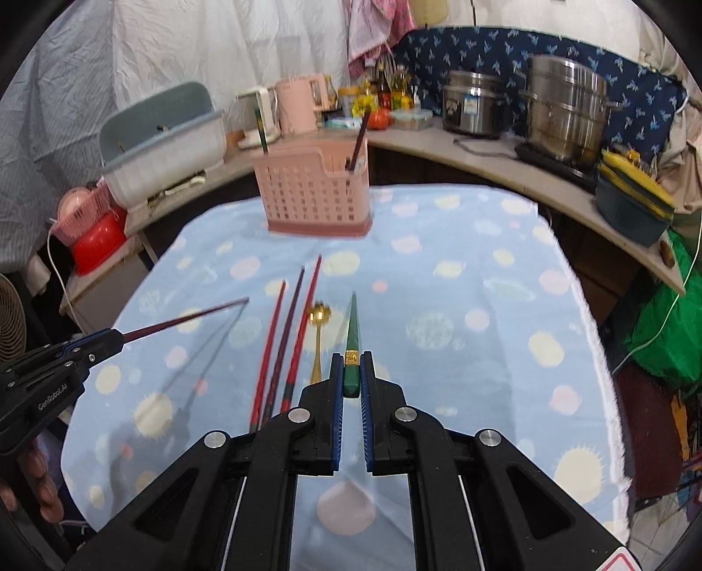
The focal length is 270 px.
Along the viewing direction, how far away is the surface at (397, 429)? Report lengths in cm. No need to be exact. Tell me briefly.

From where the picture was taken, the surface at (397, 429) is about 7cm away.

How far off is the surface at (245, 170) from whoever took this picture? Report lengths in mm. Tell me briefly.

The surface at (245, 170) appears at a camera distance of 639mm.

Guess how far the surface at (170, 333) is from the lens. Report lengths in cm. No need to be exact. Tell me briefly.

From the viewpoint of this photo, the surface at (170, 333) is 32cm away.

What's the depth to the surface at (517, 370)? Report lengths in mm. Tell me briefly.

The surface at (517, 370) lies at roughly 231mm from the camera.

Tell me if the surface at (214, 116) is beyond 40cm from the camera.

Yes

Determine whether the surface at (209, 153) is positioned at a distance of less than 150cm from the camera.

Yes

